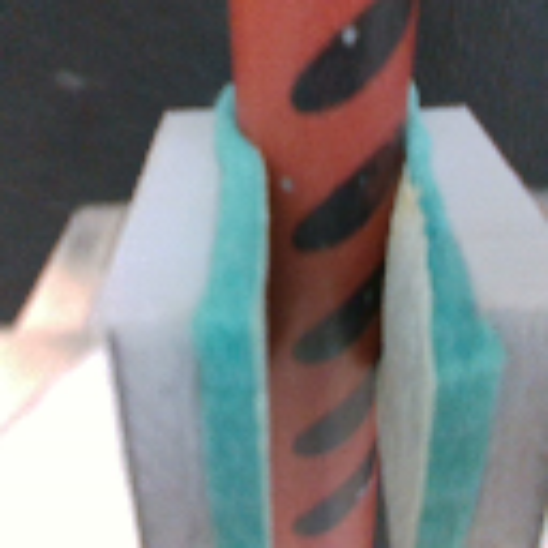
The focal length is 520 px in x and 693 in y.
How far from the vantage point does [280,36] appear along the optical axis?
0.072 m

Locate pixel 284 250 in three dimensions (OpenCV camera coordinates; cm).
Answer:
(0.2, -0.3, 8.3)

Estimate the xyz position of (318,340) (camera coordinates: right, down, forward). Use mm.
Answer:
(8, 8, 89)

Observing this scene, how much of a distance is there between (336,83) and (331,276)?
0.076 feet

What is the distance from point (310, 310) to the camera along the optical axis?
86 millimetres

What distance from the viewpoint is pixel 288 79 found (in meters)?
0.074

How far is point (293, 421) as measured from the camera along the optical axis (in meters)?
0.095

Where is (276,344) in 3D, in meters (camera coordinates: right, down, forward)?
(0.001, 0.009, 0.090)

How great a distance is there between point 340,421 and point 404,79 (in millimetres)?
47

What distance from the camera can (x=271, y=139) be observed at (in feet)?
0.257

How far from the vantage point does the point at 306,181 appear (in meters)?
0.079

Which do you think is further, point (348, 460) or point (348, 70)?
point (348, 460)

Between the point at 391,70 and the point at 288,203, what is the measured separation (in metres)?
0.021

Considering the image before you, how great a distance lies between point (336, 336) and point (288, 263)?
0.044 feet

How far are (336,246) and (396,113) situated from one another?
0.057 ft

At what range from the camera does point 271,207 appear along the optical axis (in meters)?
0.082

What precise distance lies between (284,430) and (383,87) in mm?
48

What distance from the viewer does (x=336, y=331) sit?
8.9 cm

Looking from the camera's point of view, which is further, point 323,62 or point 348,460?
point 348,460

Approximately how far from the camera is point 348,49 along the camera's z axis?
7.2 cm

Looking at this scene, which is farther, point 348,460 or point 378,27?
point 348,460
